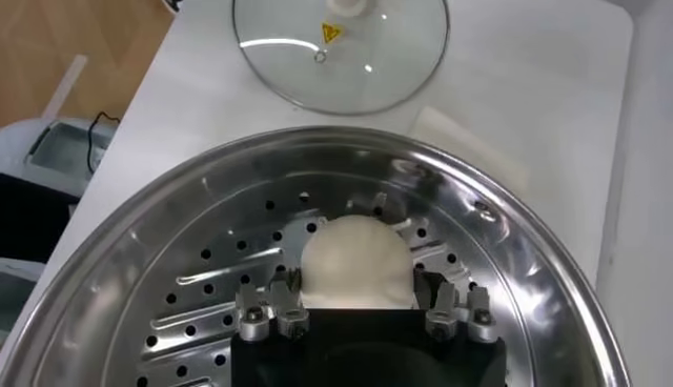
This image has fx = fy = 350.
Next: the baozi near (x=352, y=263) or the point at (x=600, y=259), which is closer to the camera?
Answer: baozi near (x=352, y=263)
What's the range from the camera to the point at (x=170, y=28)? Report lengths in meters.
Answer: 0.434
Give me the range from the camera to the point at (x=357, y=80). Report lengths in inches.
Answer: 17.0
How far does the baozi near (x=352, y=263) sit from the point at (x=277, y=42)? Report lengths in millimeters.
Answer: 329
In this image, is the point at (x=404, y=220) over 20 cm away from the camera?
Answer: Yes.
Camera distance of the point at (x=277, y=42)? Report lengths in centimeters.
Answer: 43.5
